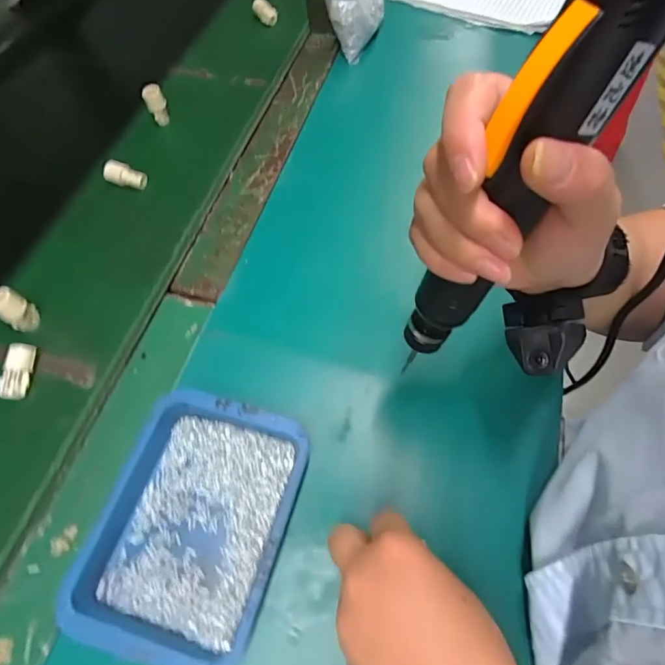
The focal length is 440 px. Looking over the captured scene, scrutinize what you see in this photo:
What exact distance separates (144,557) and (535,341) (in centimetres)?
29.0

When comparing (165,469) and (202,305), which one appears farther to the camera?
(202,305)

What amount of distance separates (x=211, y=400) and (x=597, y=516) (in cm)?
25.8

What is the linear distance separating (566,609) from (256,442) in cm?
22.1

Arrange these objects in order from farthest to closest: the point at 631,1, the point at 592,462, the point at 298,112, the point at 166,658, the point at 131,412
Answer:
1. the point at 298,112
2. the point at 131,412
3. the point at 166,658
4. the point at 592,462
5. the point at 631,1

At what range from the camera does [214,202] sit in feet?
1.526

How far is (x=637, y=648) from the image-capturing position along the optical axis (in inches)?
7.24

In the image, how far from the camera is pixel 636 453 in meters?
0.215

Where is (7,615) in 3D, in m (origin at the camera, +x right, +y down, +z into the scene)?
(-0.207, 0.179, 0.308)

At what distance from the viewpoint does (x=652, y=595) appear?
184mm

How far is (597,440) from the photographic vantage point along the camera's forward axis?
0.249m

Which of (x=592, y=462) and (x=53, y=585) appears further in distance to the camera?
(x=53, y=585)

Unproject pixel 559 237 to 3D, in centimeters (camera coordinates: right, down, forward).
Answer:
(10.1, -4.3, 19.1)

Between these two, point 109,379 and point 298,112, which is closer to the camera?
point 109,379

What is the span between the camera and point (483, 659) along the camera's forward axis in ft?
0.665

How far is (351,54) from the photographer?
55.9cm

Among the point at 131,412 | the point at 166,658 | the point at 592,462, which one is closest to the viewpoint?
the point at 592,462

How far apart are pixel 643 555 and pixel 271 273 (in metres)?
0.362

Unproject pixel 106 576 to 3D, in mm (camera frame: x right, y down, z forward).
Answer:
(-149, 160, 313)

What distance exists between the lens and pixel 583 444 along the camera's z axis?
0.263 m

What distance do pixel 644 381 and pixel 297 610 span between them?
0.261m

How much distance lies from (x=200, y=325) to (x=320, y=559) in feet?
0.691

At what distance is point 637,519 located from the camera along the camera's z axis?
0.667 ft
